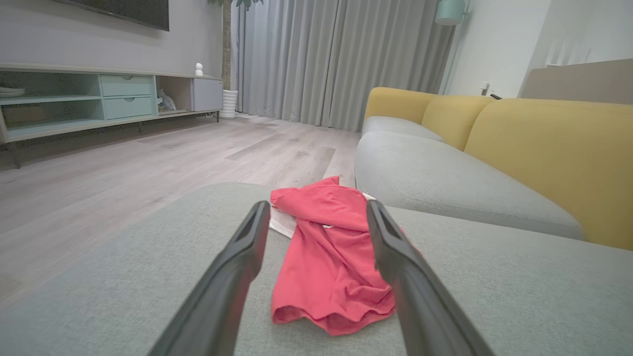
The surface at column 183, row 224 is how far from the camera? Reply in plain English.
The surface at column 183, row 224 has a depth from the camera of 33.7 cm.
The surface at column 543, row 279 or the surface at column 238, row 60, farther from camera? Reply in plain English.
Out of the surface at column 543, row 279 and the surface at column 238, row 60, the one further from the camera is the surface at column 238, row 60.
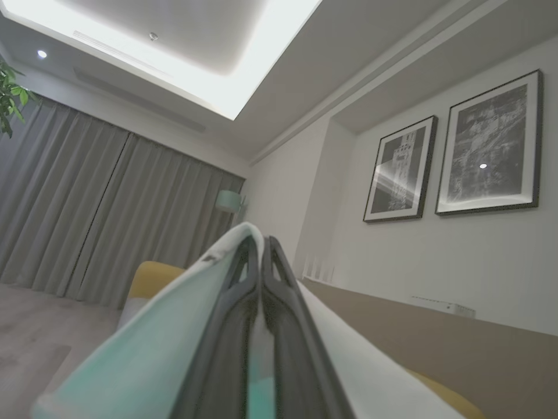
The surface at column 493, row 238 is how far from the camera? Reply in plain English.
The surface at column 493, row 238 has a depth from the camera of 119.3 cm.
